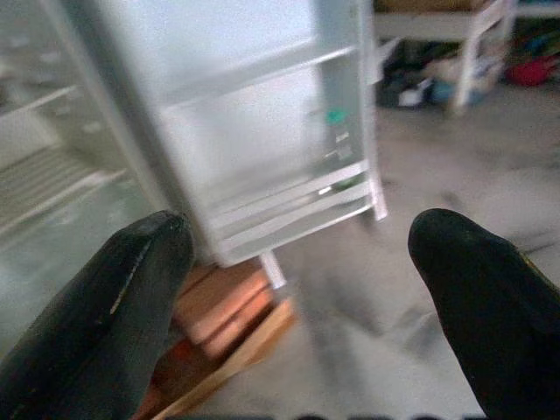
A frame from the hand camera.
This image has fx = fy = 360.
> Range to pixel column 283, row 192?
Pixel column 283, row 192 sits about 26.9 inches away.
> Which one's further back, pixel column 459, row 240 or the fridge door at column 263, row 132?
Looks like the fridge door at column 263, row 132.
> which is deeper pixel column 201, row 353 or pixel column 458, row 245
Pixel column 201, row 353 sits farther back.
